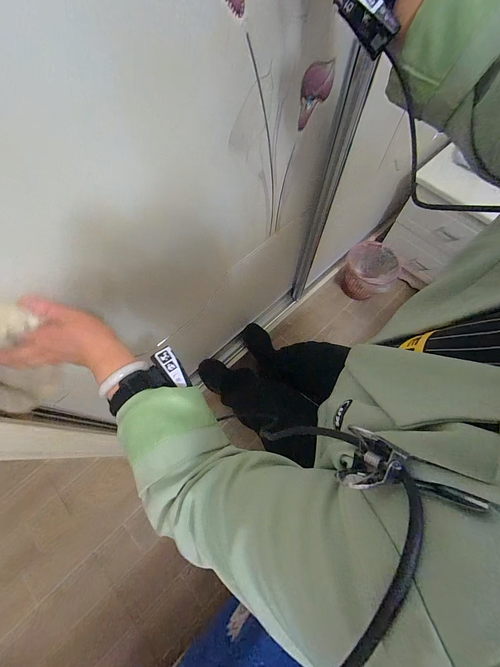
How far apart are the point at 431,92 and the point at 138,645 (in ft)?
4.84

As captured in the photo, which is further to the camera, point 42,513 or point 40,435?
point 42,513

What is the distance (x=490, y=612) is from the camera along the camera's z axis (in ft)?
0.28

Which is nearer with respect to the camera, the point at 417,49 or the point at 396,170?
the point at 417,49

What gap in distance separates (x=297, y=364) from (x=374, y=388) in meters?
0.83

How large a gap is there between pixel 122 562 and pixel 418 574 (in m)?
1.20

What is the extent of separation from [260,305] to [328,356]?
0.33 metres

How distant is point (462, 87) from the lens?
0.29 meters

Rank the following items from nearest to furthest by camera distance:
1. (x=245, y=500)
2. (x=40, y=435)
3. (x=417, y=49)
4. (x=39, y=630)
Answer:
(x=245, y=500), (x=417, y=49), (x=40, y=435), (x=39, y=630)

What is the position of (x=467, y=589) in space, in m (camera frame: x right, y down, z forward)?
(0.072, 0.085, 0.092)

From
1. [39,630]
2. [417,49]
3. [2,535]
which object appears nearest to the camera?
[417,49]

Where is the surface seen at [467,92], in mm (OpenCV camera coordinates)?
(226, -251, 286)

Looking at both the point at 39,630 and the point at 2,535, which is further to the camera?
the point at 2,535

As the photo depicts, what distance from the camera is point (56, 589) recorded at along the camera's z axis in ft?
2.97

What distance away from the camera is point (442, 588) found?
95mm

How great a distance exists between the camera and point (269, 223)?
0.67 metres

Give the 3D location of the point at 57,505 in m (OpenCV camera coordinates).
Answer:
(-0.701, 0.630, 1.008)

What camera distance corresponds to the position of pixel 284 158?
550mm

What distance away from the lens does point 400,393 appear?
0.21 metres

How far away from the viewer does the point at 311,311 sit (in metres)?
1.31

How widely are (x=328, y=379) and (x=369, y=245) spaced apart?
2.036 feet

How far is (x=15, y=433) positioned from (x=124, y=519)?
2.551 ft

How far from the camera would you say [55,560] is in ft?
3.09
